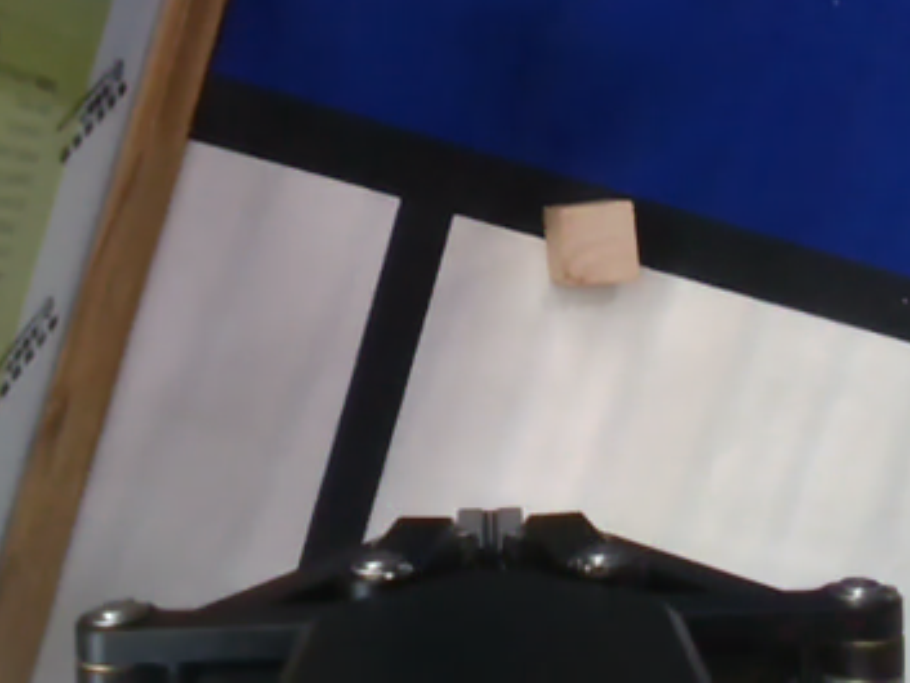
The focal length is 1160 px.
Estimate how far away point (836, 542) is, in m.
0.478
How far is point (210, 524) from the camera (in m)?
0.432
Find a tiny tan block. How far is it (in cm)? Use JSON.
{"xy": [594, 228], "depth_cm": 43.4}
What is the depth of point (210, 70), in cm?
42.9
